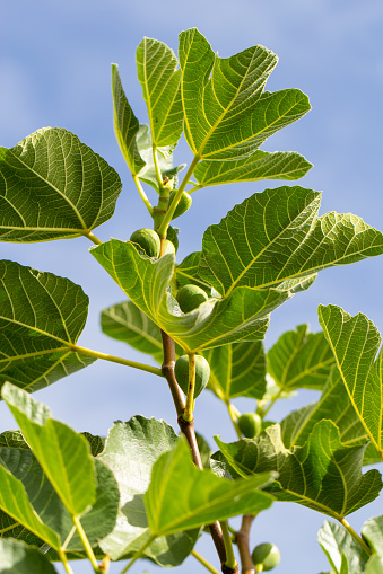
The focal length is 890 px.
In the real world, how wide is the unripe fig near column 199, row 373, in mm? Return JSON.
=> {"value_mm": 33}
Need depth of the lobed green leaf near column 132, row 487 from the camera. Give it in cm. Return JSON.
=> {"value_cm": 72.1}
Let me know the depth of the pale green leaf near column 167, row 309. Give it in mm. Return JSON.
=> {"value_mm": 751}
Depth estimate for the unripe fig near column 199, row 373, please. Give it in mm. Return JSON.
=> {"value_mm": 790}
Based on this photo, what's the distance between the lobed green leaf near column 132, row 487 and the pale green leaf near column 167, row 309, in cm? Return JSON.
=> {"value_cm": 15.0}
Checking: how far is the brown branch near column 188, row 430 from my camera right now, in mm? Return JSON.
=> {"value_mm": 777}
